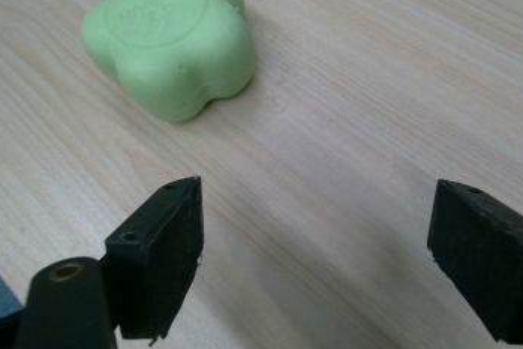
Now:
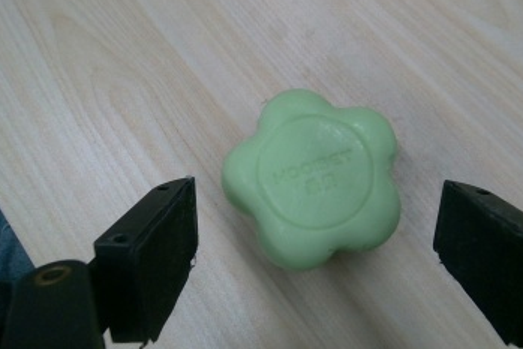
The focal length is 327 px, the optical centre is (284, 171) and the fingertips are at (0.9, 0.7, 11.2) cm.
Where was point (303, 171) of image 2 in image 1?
[146, 6]
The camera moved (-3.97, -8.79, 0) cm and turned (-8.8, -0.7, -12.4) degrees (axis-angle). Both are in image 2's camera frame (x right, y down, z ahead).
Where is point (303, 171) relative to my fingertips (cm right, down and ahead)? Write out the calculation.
Match in image 1: (146, 6)
Lens distortion: small
Corrected for the turn = (146, 6) rotated by (8.8, 0.7, 12.4) degrees = (185, -91)
Shift in y = -91 - 171 = -262 px
Pixels from centre = -91 - 171 = -262 px
Depth = (focal length * move down - pixels from centre * move ahead) / shift = (327 * (-8.79) - (-262) * 0) / (-262) = (-2874.33 - 0) / (-262) = -2874.33 / (-262) = 11.0 cm
Right of the camera = (x - centre x) * depth / focal length = (303 - 284) * 11.0 / 327 = 0.6 cm
Down from the camera = (y - centre y) * depth / focal length = (171 - 171) * 11.0 / 327 = 0.0 cm
Offset = (right, down, depth) - fingertips = (0.6, 0.0, 11.0) - (0.9, 0.7, 11.2) = (-0.3, -0.7, -0.2) cm
Is that point where the fingertips would close? yes
